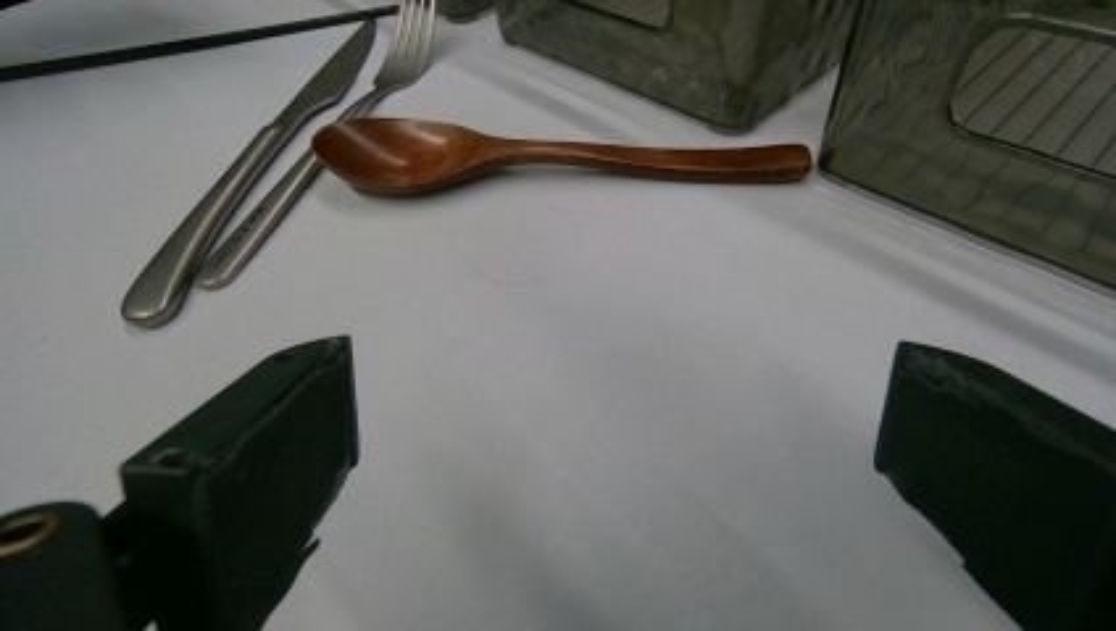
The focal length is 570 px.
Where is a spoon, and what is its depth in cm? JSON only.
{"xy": [396, 156], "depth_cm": 21.1}
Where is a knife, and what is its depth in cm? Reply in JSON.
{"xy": [153, 301], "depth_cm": 18.9}
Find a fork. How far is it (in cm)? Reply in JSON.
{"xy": [411, 35], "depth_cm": 30.4}
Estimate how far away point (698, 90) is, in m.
0.22
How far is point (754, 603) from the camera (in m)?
0.12
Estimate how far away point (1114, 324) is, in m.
0.15
